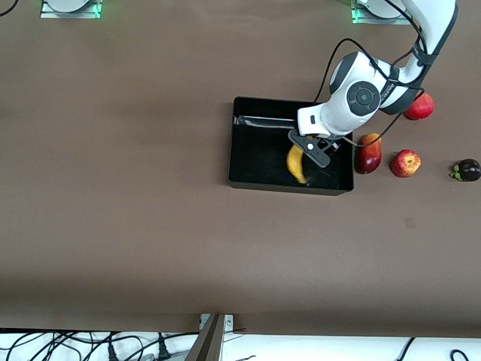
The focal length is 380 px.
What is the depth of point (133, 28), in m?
1.250
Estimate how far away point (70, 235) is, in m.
1.031
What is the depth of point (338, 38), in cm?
123.1
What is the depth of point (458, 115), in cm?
114.6
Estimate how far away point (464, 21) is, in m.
1.252
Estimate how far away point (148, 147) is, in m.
1.119
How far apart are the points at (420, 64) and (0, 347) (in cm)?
117.6
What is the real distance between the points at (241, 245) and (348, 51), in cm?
69.3
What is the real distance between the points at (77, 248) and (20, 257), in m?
0.149
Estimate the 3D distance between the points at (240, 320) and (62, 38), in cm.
100.1
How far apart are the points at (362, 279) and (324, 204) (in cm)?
21.3
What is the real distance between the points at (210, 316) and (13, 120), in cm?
79.9
